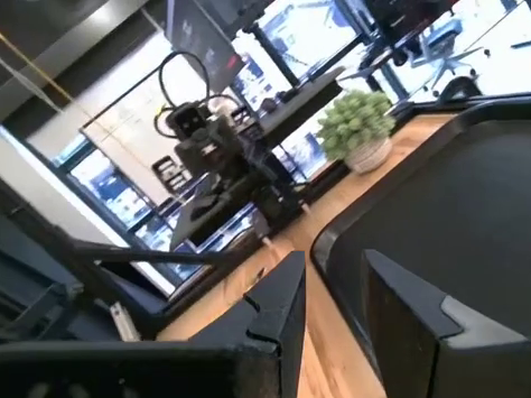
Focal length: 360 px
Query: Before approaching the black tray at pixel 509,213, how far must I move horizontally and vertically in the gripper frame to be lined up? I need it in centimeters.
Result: 19.8 right, then 8.2 down
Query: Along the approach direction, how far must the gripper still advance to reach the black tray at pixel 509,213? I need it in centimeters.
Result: 24.2
